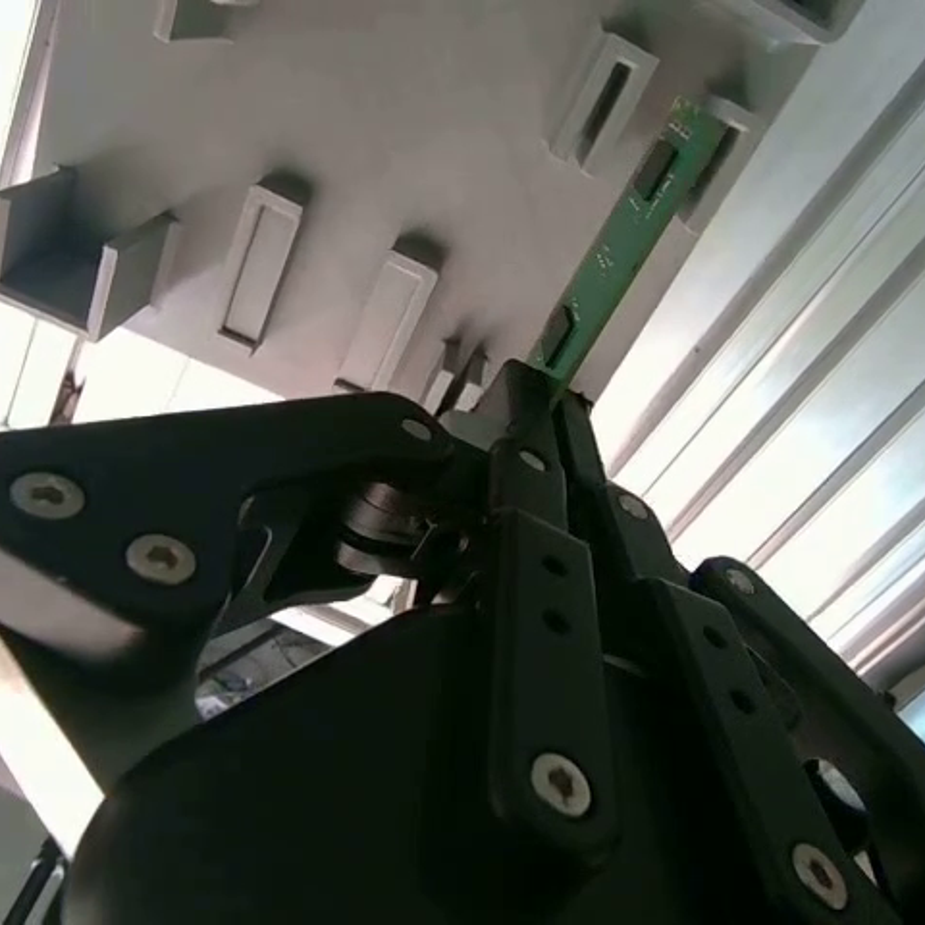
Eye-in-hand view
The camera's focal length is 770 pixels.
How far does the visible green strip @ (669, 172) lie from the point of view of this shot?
Roughly 15.6 centimetres
